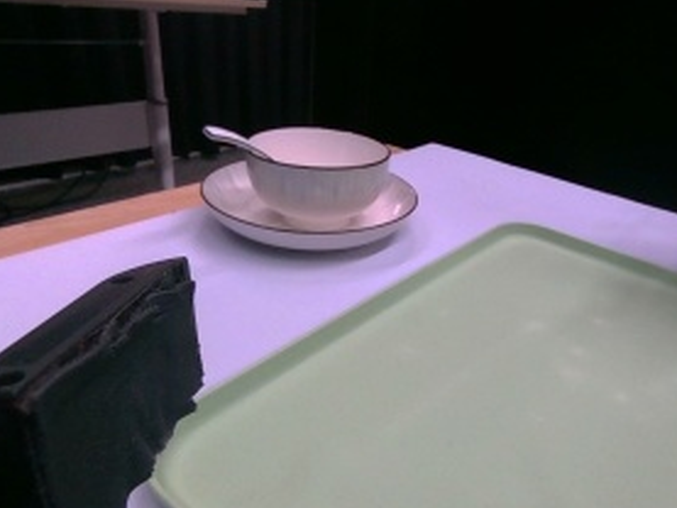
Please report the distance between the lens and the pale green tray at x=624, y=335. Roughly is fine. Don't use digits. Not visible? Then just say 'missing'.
Thirty-three centimetres
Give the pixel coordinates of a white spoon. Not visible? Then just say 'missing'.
x=228, y=140
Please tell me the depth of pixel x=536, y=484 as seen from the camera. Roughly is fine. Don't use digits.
Twenty-two centimetres
